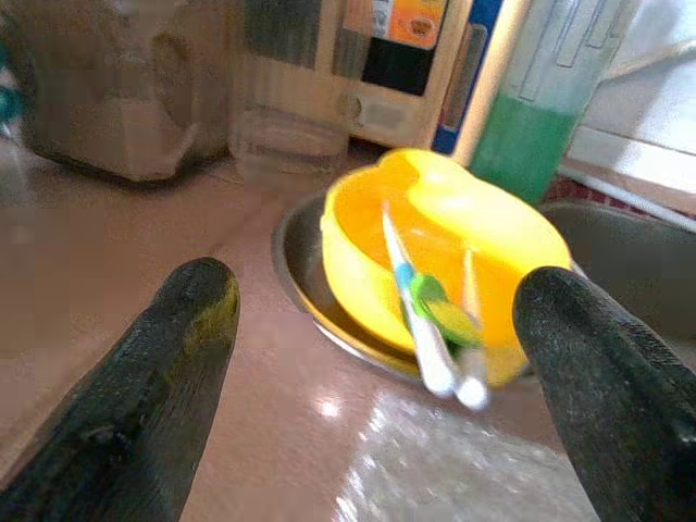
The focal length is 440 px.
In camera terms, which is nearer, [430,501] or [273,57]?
[430,501]

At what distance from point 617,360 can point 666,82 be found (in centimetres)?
47.2

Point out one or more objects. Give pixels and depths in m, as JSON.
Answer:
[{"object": "toothbrush", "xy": [419, 310], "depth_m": 0.124}]

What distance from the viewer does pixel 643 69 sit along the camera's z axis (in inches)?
16.29

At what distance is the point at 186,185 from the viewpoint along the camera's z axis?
11.19 inches

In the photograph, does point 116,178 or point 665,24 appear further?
point 665,24

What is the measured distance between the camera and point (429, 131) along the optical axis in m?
0.324

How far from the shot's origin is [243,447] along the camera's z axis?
15.0 cm

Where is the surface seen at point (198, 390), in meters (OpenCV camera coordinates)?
(-0.026, 0.022, 0.075)

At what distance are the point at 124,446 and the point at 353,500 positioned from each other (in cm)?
9.6

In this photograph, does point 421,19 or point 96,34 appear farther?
point 421,19

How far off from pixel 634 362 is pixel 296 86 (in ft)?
0.882

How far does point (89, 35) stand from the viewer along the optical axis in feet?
0.688

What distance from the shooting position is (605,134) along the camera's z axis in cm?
45.3

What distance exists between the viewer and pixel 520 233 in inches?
8.41

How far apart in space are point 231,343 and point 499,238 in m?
0.163

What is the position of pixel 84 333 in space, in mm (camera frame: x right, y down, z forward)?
(-110, 29, 179)

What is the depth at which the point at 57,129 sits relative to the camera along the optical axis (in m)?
0.245
